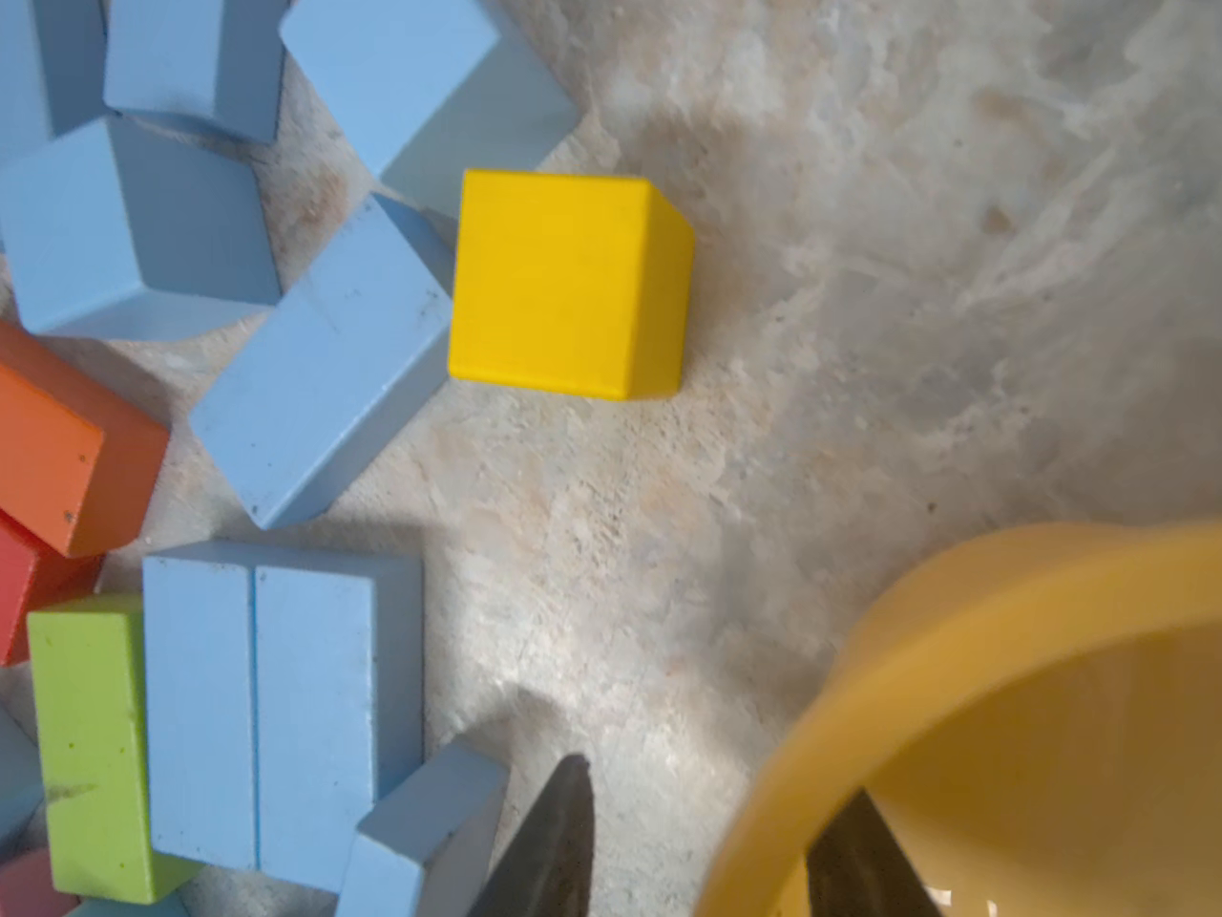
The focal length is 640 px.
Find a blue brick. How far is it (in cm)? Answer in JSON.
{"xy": [442, 95], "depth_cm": 9.9}
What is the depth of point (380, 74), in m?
0.101
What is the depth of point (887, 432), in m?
0.113
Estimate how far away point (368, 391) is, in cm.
12.1
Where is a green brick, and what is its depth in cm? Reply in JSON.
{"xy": [86, 636], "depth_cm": 14.1}
